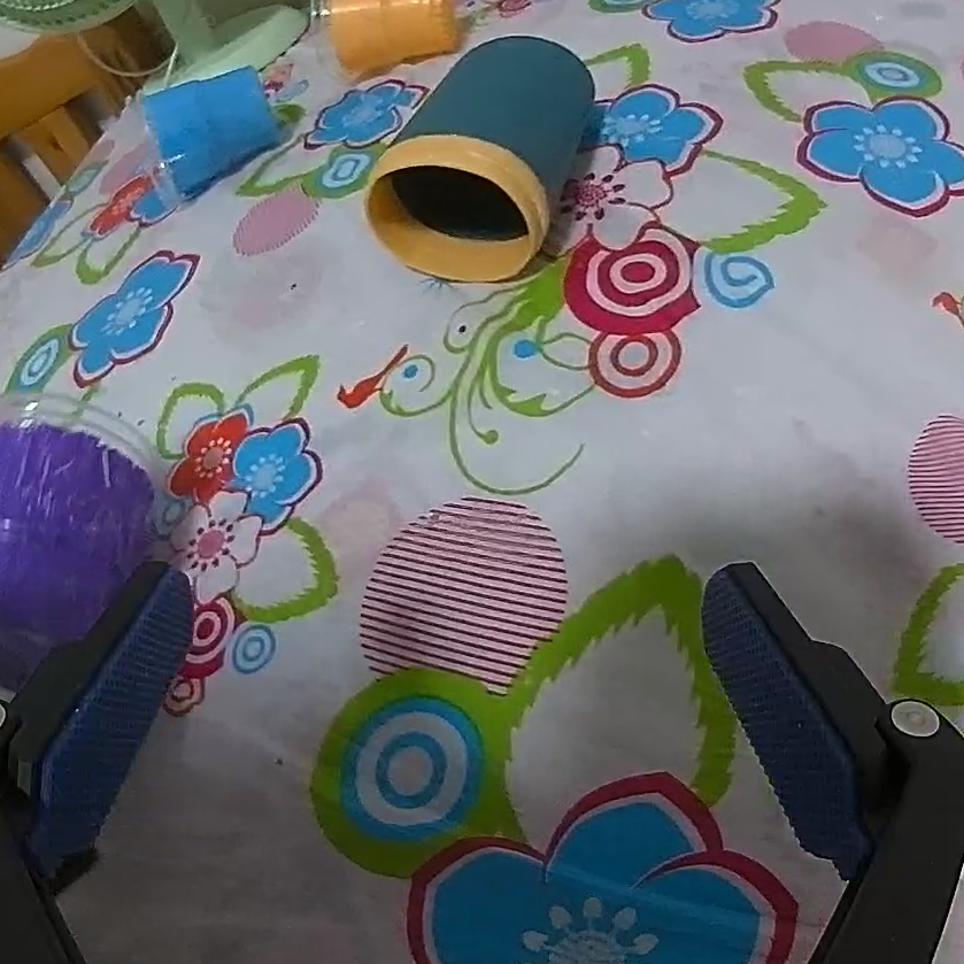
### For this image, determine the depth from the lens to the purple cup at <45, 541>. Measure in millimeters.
Approximately 178 mm.

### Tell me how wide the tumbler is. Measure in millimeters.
Something like 63 mm.

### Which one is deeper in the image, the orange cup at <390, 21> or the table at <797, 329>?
The orange cup.

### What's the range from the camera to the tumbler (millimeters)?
Its depth is about 222 mm.

